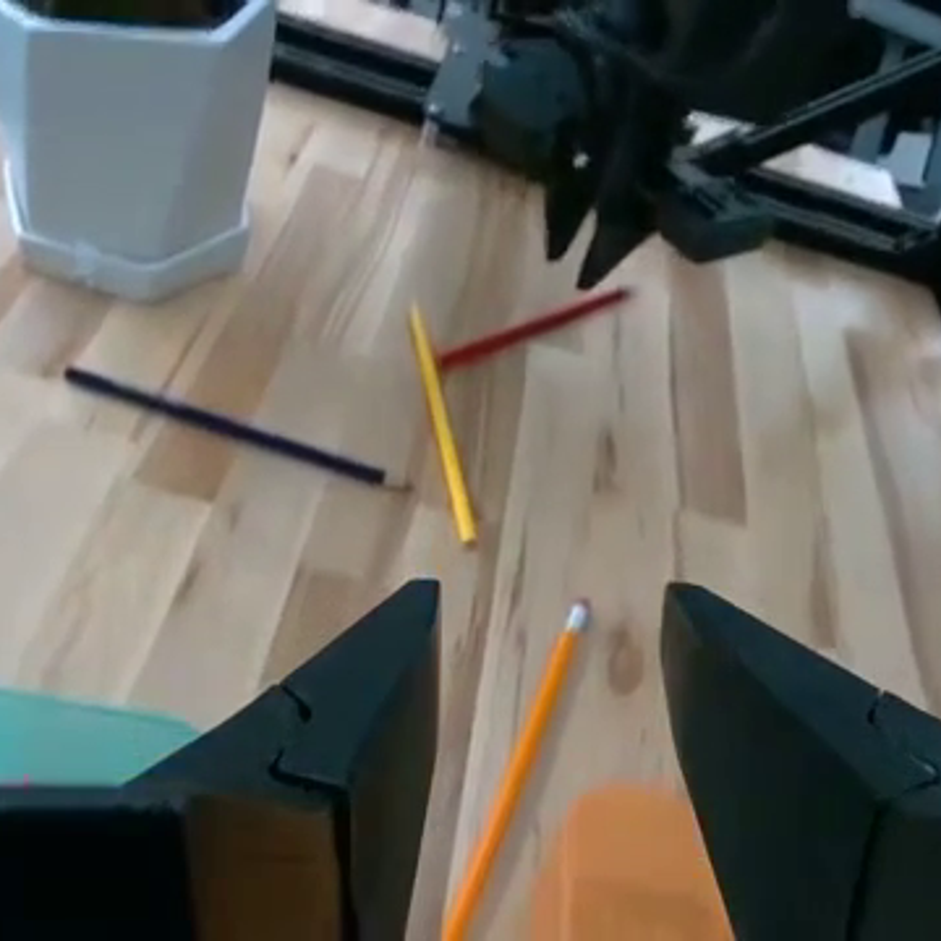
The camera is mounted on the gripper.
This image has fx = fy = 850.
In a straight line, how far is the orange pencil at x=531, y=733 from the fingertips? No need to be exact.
25 cm
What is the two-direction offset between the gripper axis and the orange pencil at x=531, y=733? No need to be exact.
right 1 cm and down 16 cm
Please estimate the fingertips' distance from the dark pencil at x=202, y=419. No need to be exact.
34 cm
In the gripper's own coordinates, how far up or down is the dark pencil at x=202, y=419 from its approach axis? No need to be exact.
down 6 cm
